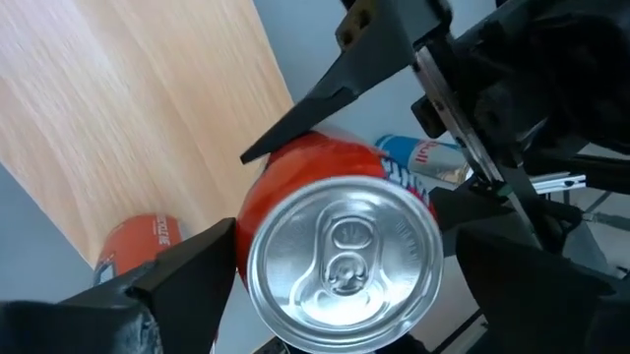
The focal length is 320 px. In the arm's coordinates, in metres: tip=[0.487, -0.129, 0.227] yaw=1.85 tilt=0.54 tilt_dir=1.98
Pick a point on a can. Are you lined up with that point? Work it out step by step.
Can: pixel (340, 257)
Spot straight below the gripper: (347, 235)
Error right in the image ≈ -0.013 m
Error up in the image ≈ 0.004 m
Image right, in the arm's axes = (cos(yaw), sin(yaw)) = (cos(1.85), sin(1.85)) = (-0.276, 0.961)
Image up, in the arm's axes = (-sin(yaw), cos(yaw)) = (-0.961, -0.276)
Move = error right × image right + error up × image up = -0.013 × (-0.276, 0.961) + 0.004 × (-0.961, -0.276) = (0.000, -0.014) m
Target = tip + move = (0.487, -0.129) + (0.000, -0.014) = (0.487, -0.143) m
Length of the move = √(0.000² + (-0.014)²) = 0.014 m
Lined up (within 0.02 m)? 0.014 < 0.02, so yes
